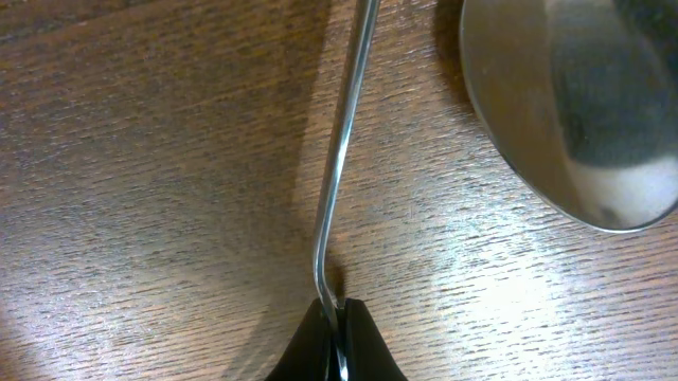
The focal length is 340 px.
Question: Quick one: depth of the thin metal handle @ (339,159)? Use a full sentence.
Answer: From the look of it, the thin metal handle @ (339,159) is 8.5 cm from the camera.

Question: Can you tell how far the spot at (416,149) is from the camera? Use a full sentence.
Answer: Relative to the camera, the spot at (416,149) sits at a depth of 8.4 cm.

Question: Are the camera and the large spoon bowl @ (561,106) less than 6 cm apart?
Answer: no

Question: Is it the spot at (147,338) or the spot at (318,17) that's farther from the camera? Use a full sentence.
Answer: Of the pair the spot at (147,338) and the spot at (318,17), the one farther out is the spot at (147,338).

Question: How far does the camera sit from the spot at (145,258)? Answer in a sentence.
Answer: The camera's distance to the spot at (145,258) comes out to 9.4 cm.

